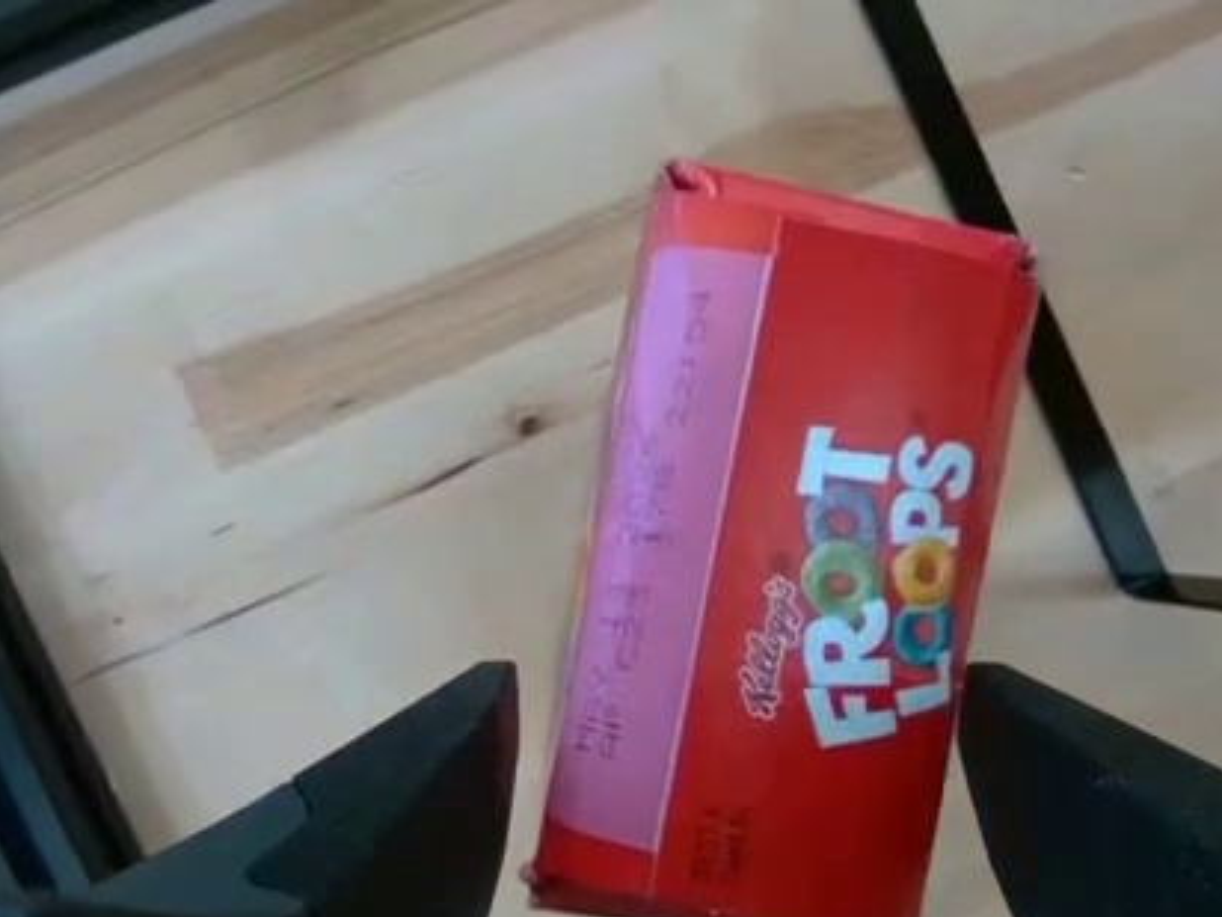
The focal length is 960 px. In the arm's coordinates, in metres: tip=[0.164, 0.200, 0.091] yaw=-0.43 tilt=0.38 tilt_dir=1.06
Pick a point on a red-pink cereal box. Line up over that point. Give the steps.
Red-pink cereal box: pixel (769, 704)
Going straight down, the gripper lands at: (753, 709)
Offset right in the picture ≈ -0.002 m
Offset up in the picture ≈ 0.004 m
Picture right, in the arm's axes = (cos(yaw), sin(yaw)) = (cos(-0.43), sin(-0.43)) = (0.909, -0.417)
Picture up, in the arm's axes = (-sin(yaw), cos(yaw)) = (0.417, 0.909)
Move = offset right · picture right + offset up · picture up = -0.002 · (0.909, -0.417) + 0.004 · (0.417, 0.909) = (0.000, 0.004) m
New position = tip + move = (0.164, 0.200) + (0.000, 0.004) = (0.164, 0.204) m
Length of the move = √(0.000² + 0.004²) = 0.004 m
Lined up before the move (within 0.02 m)? 0.004 < 0.02, so yes
